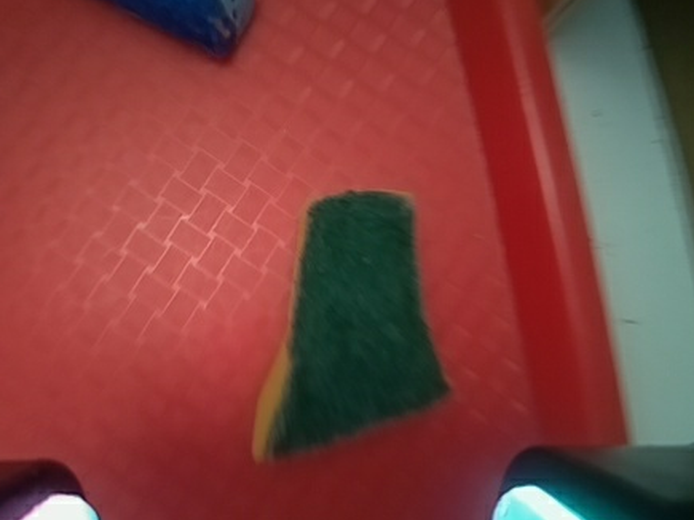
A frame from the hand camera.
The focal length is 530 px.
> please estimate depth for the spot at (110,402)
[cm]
About 12.8 cm
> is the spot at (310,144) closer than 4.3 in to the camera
No
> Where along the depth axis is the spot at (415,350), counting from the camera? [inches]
About 4.5 in
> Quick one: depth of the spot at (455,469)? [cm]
About 14.1 cm
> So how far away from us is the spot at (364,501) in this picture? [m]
About 0.136 m
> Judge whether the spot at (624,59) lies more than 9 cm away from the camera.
Yes
